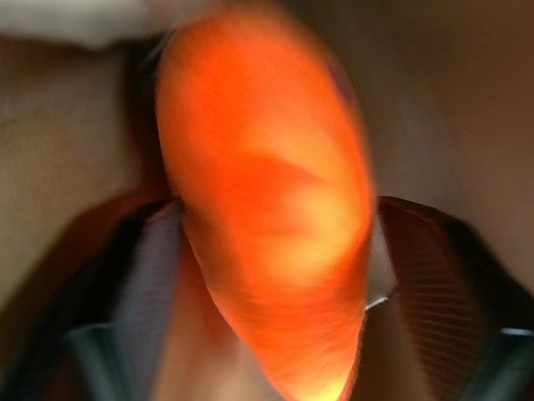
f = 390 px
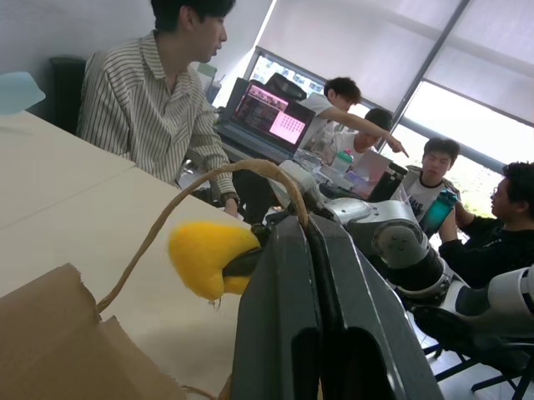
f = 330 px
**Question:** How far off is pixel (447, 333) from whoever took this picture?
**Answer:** About 367 mm.

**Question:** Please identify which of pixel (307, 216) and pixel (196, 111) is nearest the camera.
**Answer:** Pixel (307, 216).

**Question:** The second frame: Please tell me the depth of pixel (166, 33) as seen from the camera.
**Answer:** About 866 mm.

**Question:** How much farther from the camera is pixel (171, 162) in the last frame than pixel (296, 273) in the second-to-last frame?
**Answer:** 911 mm.

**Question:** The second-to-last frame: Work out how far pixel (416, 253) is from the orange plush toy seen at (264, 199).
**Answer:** About 34 mm.

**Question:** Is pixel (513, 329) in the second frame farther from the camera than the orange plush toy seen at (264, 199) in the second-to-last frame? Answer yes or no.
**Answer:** Yes.

